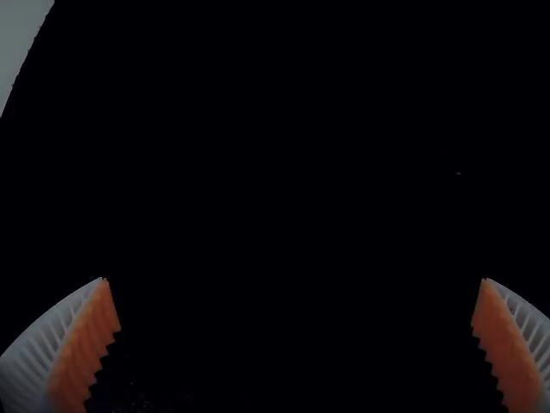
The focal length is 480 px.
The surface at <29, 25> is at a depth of 37 cm.
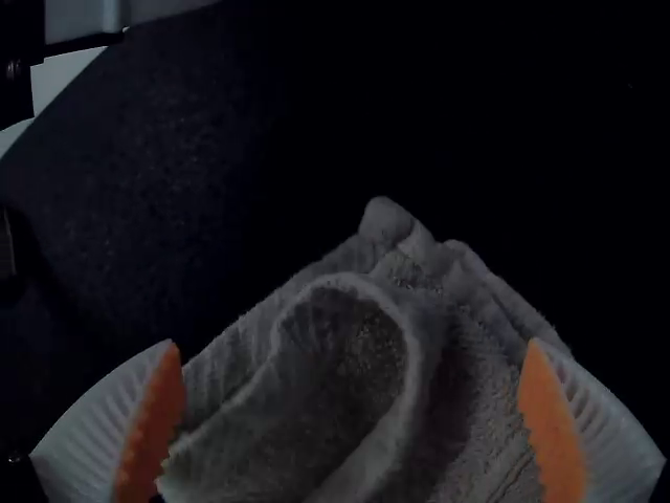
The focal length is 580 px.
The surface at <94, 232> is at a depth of 29 cm.
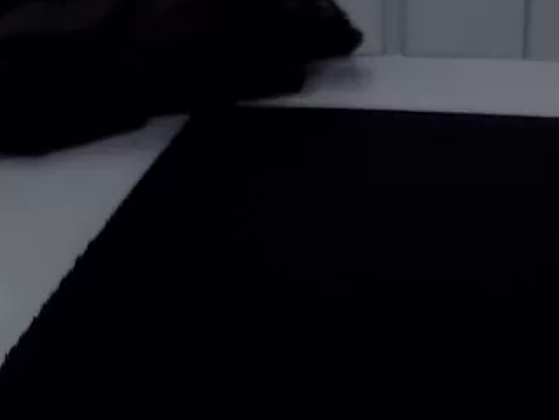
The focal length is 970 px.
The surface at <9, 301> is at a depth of 60 cm.
